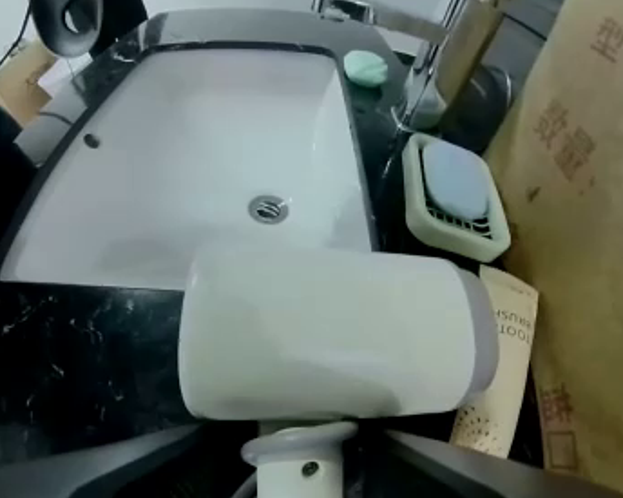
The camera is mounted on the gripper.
Input: Seen from the camera, which is farther off, the spot at pixel column 281, row 350 or the spot at pixel column 402, row 225?
A. the spot at pixel column 281, row 350
B. the spot at pixel column 402, row 225
Output: B
Input: What's the camera depth reading for the spot at pixel column 377, row 312?
A. 146 mm
B. 274 mm
C. 78 mm
Output: C
Input: Checking: how far is the spot at pixel column 82, row 116 from the spot at pixel column 426, row 87?
A. 362 mm
B. 175 mm
C. 252 mm
Output: A
